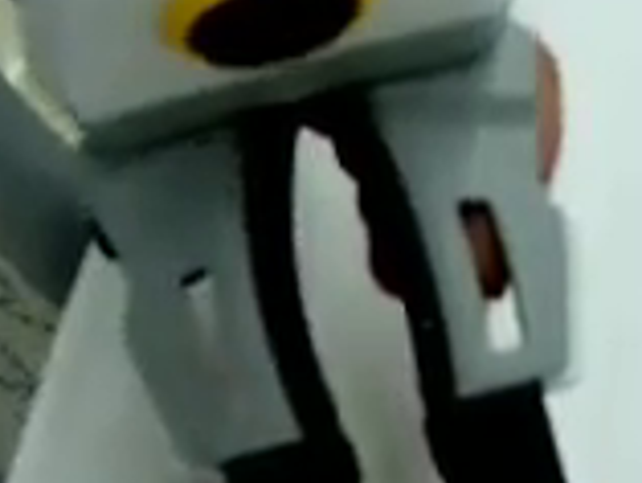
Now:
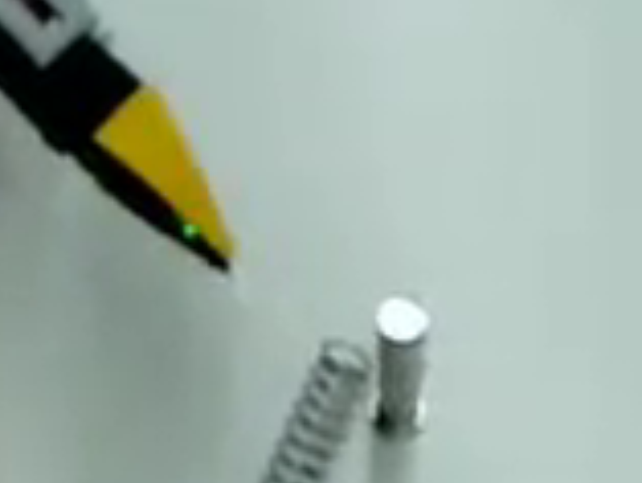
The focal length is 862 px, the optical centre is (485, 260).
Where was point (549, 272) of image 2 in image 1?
out of view
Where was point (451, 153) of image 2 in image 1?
out of view
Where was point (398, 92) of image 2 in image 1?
out of view
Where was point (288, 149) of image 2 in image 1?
out of view
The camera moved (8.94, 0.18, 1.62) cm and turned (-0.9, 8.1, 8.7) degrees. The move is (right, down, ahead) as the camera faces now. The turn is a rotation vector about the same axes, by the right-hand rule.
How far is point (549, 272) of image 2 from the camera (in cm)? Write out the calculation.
Same point in image 1: out of view, so can't triangulate
Depth by eye ≈ 27.8 cm
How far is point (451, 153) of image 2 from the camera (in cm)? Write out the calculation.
Same point in image 1: out of view, so can't triangulate
Depth by eye ≈ 30.0 cm
